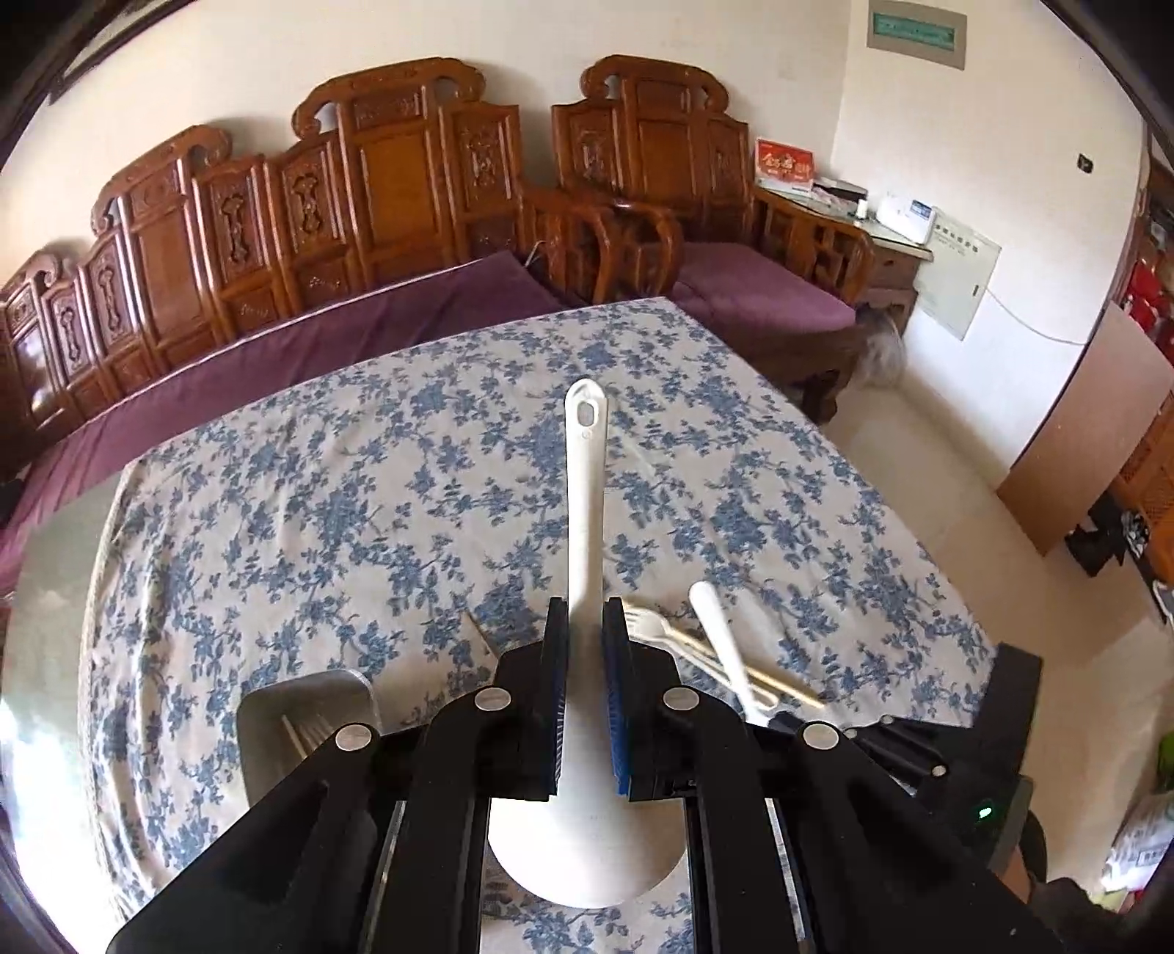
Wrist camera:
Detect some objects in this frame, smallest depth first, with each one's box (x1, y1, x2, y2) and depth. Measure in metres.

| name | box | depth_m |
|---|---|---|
| gray plastic container | [236, 669, 383, 806] | 0.279 |
| blue floral tablecloth | [80, 299, 992, 954] | 0.410 |
| purple seat cushion | [669, 243, 856, 343] | 0.951 |
| carved wooden armchair | [552, 55, 873, 422] | 1.061 |
| red box | [755, 139, 815, 192] | 1.200 |

